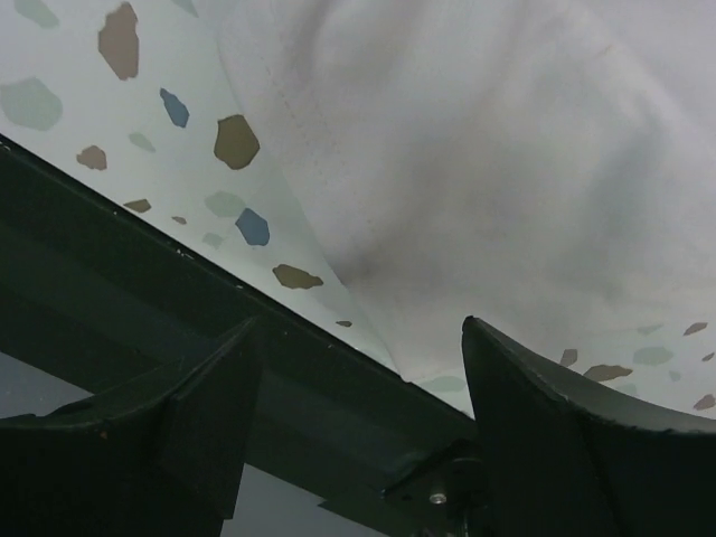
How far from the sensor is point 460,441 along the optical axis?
0.751 ft

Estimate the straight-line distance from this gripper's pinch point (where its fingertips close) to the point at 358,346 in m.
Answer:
0.046

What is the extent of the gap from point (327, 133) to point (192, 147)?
0.147 ft

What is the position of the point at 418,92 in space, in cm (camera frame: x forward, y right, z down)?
(12.7, 1.5, -5.3)

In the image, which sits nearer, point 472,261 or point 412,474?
point 472,261

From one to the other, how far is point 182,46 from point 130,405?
0.101 metres

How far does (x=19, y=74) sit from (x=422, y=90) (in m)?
0.122

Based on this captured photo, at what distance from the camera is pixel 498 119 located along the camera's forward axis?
129 mm

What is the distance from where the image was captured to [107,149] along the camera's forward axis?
0.478 ft

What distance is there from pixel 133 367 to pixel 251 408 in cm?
11.2

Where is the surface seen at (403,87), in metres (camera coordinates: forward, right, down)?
(0.126, 0.010, -0.054)

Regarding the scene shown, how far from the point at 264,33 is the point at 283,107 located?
0.81 inches

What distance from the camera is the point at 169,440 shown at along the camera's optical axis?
7.6cm

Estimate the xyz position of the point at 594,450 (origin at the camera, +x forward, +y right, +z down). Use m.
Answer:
(0.062, 0.033, 0.025)

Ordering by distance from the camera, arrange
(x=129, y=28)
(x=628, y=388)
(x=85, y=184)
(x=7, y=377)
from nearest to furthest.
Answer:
(x=129, y=28) → (x=85, y=184) → (x=628, y=388) → (x=7, y=377)

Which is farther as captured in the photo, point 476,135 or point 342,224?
point 342,224

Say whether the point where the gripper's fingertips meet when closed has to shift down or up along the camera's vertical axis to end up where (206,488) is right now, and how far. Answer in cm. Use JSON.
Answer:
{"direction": "down", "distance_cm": 2.8}

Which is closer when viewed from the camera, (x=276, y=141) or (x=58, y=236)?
(x=276, y=141)

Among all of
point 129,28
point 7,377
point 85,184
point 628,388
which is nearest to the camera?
point 129,28

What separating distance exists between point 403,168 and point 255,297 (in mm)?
81

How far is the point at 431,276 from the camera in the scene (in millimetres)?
167

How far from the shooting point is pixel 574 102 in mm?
125

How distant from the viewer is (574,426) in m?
0.068

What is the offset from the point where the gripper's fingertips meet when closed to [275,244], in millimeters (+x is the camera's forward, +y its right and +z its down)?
(14, -33, -29)

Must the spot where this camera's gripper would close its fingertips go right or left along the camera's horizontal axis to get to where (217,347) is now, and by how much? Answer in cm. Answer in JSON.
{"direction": "left", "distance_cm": 3.7}

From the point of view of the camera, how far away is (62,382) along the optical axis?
22.1 cm

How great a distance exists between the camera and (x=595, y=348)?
183 millimetres
